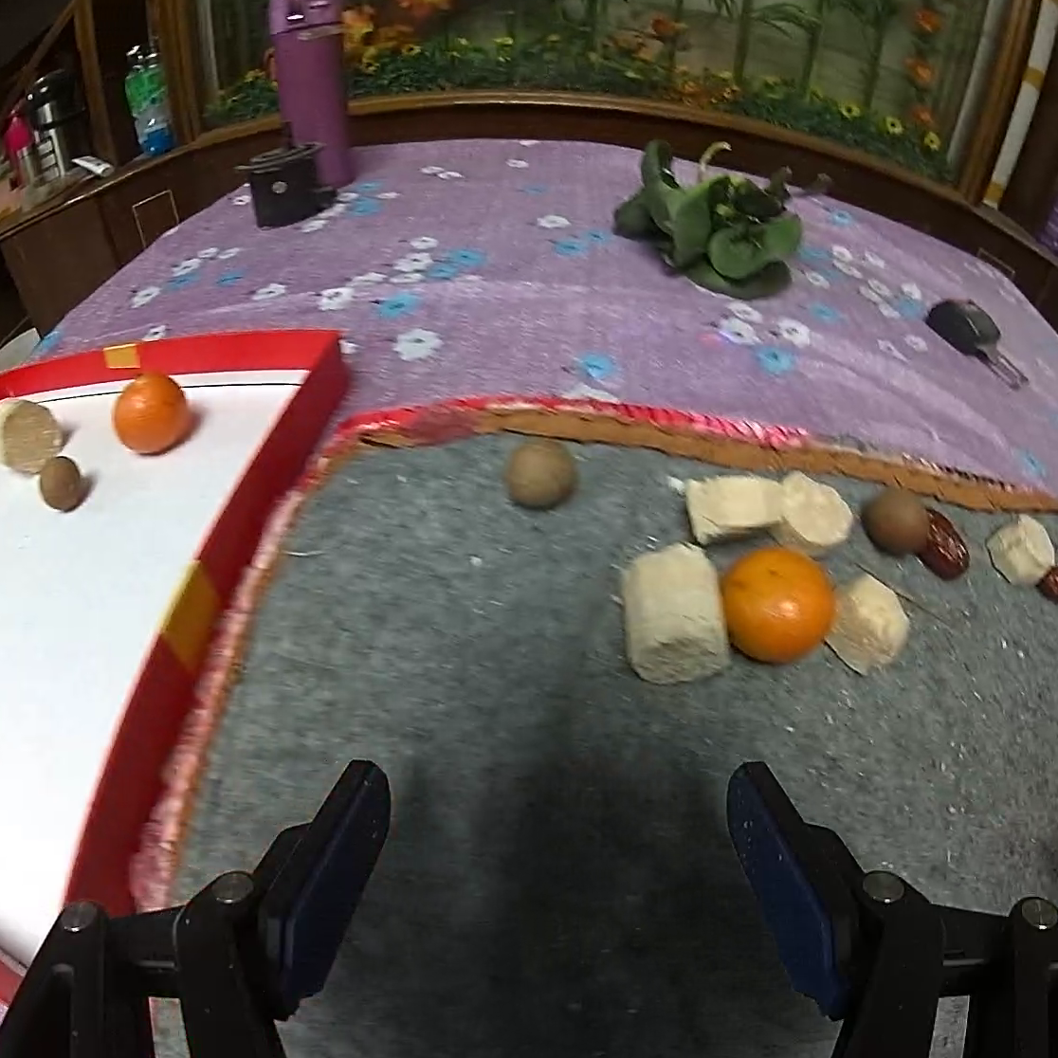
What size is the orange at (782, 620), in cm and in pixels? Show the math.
Actual span ≈ 3.3 cm
Endpoints: (770, 547), (789, 663)
Span in pixels = sqrt((789 - 770)^2 + (663 - 547)^2) = 118 px
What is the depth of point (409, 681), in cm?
15.5
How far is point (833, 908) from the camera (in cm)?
6.9
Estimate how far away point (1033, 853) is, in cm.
13.4
